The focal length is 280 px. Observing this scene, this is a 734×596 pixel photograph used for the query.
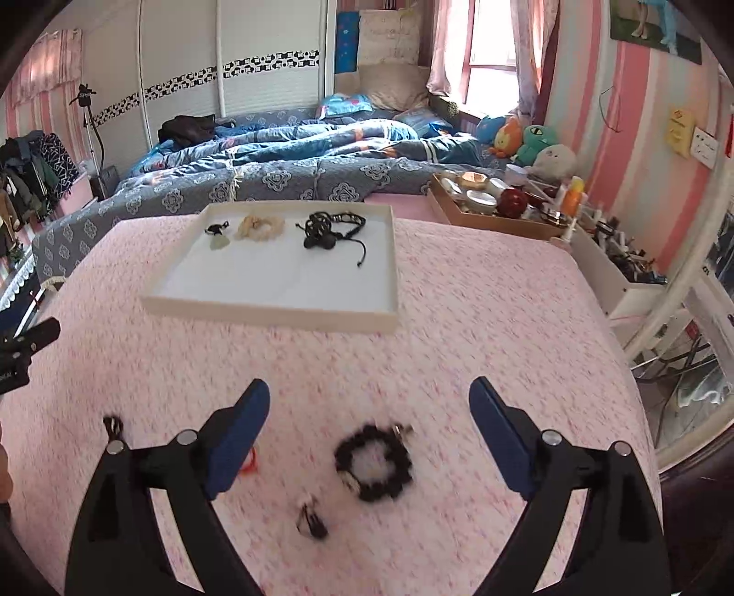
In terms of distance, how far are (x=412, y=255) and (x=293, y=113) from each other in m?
2.256

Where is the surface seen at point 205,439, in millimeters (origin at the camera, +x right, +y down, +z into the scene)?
(-49, 42, 69)

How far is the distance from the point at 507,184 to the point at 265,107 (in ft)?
7.844

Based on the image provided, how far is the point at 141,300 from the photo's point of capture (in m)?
0.278

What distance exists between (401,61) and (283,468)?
2828mm

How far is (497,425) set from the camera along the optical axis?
0.083m

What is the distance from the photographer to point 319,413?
0.779 ft

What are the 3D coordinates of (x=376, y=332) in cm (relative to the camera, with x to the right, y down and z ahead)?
(1.0, 3.3, 30.0)

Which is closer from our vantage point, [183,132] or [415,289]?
[415,289]

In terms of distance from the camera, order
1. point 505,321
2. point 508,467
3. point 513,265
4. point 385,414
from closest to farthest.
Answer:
point 508,467, point 385,414, point 505,321, point 513,265

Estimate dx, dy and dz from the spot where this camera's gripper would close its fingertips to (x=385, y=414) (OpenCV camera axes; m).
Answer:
(0.015, 0.065, 0.112)

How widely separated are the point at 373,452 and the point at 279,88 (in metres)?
2.758

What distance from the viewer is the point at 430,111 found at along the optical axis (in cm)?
180.6

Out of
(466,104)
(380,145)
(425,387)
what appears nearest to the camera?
(425,387)

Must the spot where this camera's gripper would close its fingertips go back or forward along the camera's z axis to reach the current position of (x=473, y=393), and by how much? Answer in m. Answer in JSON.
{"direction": "back", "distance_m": 0.022}

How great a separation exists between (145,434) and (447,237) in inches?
19.34

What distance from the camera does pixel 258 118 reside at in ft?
6.266

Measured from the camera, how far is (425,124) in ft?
5.453

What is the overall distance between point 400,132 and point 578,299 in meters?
1.260

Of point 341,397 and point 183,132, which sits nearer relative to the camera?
point 341,397

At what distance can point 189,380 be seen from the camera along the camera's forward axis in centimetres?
24.3

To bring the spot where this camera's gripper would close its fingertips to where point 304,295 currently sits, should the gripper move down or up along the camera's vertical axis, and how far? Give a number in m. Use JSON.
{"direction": "up", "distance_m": 0.044}

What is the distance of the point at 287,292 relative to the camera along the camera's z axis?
338 millimetres

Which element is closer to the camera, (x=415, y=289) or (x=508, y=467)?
(x=508, y=467)

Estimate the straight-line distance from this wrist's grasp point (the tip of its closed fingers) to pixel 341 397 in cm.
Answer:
13.4

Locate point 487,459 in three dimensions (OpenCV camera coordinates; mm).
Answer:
(108, 142, 209)

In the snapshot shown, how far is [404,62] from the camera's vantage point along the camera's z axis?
183.2 centimetres
